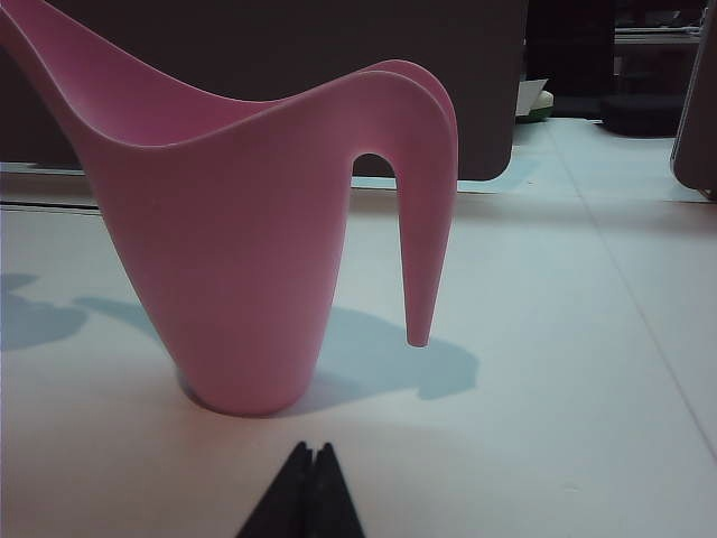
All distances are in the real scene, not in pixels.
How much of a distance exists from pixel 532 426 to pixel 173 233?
243mm

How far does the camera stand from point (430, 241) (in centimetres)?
27.7

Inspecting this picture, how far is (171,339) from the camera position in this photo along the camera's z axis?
0.311 m

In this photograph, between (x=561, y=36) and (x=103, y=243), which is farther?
(x=561, y=36)

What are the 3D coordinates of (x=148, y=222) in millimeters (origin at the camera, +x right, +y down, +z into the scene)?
(-108, -22, 256)

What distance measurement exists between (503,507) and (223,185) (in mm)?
220

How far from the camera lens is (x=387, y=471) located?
0.294m

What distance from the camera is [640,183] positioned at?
74.5cm

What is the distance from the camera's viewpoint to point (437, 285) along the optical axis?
29.8cm

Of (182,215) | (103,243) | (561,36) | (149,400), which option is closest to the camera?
(182,215)

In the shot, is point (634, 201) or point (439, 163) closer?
point (439, 163)

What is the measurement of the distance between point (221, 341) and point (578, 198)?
21.98 inches

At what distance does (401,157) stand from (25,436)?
0.292 meters

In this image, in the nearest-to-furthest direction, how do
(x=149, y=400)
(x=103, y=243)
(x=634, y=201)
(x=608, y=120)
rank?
(x=149, y=400) → (x=103, y=243) → (x=634, y=201) → (x=608, y=120)

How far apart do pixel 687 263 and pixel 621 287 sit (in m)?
0.097

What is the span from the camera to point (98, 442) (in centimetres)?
31.8

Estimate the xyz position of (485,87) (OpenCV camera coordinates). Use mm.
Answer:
(152, -226, 645)

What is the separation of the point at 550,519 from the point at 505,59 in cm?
53.3

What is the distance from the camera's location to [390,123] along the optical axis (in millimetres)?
247

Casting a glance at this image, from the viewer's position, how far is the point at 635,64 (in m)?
3.379

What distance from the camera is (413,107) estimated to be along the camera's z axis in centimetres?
23.9

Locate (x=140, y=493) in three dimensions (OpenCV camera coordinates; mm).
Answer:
(-124, 126, 284)
